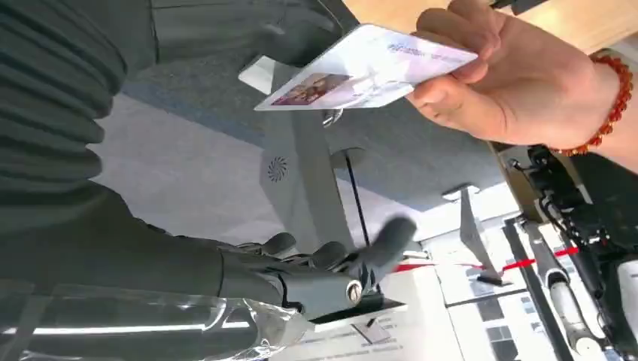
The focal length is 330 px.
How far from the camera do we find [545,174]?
1.65 meters

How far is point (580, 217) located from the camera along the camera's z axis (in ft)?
4.75

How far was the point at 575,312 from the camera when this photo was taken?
1427 mm

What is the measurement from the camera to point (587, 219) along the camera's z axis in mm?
1433

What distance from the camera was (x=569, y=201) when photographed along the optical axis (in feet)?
5.08

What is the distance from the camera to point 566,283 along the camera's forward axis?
146.2 cm

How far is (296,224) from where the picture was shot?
1.05 m

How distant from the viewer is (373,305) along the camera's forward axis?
3.400 ft
